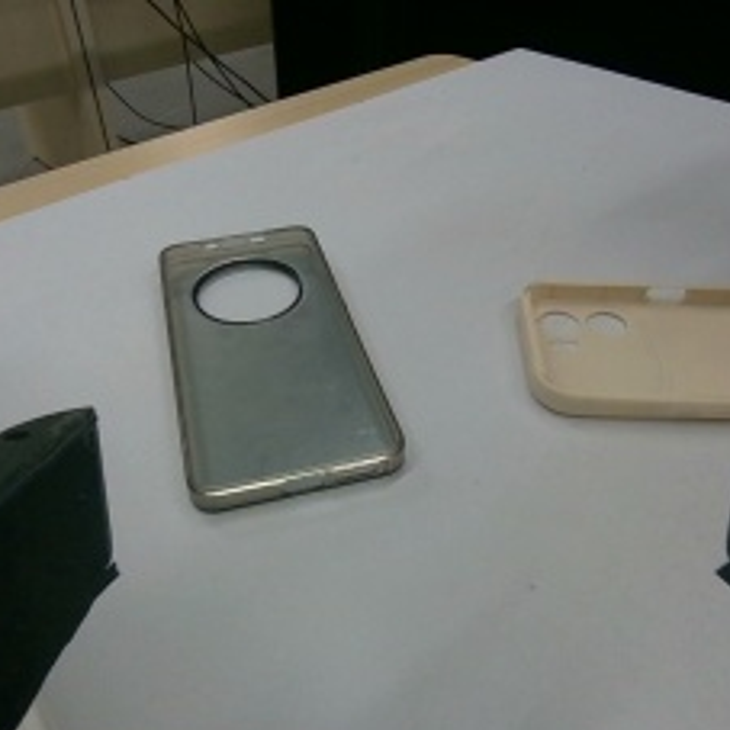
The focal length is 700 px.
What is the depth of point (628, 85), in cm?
56.6
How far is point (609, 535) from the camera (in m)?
0.235
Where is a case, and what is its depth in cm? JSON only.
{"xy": [641, 352], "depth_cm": 30.8}
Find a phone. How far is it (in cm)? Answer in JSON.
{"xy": [291, 429], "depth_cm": 27.2}
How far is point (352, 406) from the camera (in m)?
0.282
